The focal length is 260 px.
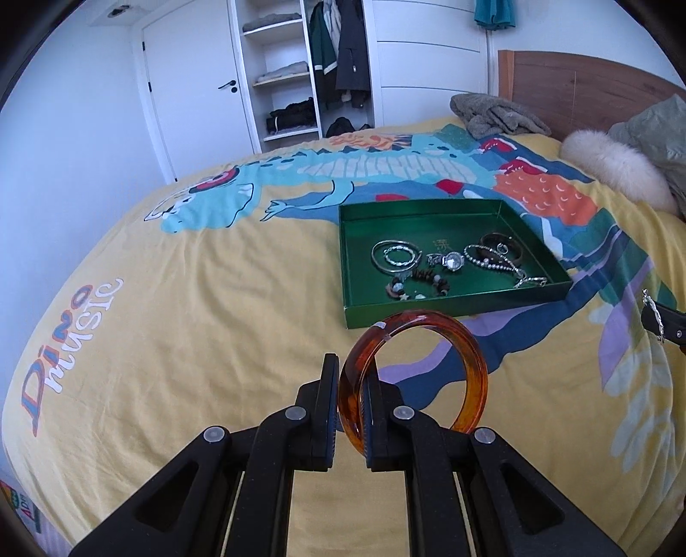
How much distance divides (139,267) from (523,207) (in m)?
0.775

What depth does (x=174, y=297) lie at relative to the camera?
34.1 cm

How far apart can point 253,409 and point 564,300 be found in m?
0.399

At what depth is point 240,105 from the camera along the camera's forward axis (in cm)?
155.9

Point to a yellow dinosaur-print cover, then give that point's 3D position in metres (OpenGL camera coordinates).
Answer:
[214,300], at (-0.182, -0.012, -0.326)

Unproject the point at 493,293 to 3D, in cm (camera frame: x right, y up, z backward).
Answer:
(15.6, -0.1, -25.5)

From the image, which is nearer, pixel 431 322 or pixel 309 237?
pixel 431 322

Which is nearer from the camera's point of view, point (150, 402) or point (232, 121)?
point (150, 402)

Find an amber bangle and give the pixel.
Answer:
(471, 377)

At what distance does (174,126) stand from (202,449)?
8.371 feet

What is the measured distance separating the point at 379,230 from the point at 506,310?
0.225 m

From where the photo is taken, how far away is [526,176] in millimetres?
479

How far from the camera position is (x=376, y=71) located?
1.077 m

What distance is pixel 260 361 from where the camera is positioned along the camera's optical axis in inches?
10.28

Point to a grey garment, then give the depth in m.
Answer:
[497,114], 0.612 m

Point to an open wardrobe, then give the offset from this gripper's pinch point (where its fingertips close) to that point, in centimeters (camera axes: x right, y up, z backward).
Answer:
(300, 77), offset (-31.0, 140.5, -112.5)

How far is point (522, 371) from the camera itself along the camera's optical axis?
219 mm

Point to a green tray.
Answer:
[454,309]

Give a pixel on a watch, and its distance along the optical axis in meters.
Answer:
(452, 260), 0.323 meters

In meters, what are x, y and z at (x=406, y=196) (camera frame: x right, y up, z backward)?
(0.111, 0.185, -0.478)

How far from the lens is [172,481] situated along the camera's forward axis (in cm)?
4.2

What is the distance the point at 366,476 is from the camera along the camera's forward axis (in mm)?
176

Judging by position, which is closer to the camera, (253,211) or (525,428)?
(525,428)
